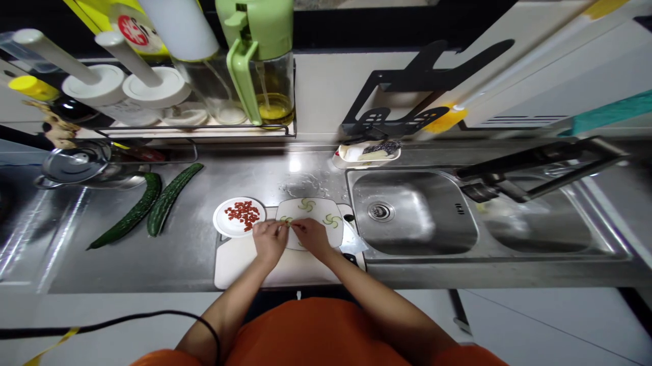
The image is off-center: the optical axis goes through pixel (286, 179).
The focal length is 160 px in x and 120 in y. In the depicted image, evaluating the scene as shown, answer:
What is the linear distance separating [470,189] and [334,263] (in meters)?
0.371

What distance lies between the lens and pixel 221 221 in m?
0.466

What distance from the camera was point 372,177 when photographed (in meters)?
0.680

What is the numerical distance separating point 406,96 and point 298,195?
397 mm

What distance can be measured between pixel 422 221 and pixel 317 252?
0.567 meters

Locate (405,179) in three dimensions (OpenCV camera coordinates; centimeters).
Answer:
(49.5, -0.1, 67.2)

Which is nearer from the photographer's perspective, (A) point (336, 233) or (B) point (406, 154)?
(A) point (336, 233)

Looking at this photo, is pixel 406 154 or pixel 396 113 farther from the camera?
pixel 406 154

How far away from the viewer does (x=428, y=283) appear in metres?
0.418

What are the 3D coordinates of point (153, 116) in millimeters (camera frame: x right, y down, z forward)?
(-215, -136, 263)

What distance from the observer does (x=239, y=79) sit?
0.499ft

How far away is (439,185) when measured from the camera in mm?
598

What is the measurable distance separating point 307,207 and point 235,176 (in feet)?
0.887

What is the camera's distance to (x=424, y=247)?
1.966 ft

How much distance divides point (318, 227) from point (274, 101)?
1.142 ft

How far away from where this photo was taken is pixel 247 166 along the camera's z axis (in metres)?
0.556

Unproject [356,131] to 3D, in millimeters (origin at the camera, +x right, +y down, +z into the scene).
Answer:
(166, -151, 382)

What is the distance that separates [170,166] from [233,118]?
432 millimetres

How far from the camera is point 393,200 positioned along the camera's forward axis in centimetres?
69.3

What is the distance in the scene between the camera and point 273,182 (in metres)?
0.525
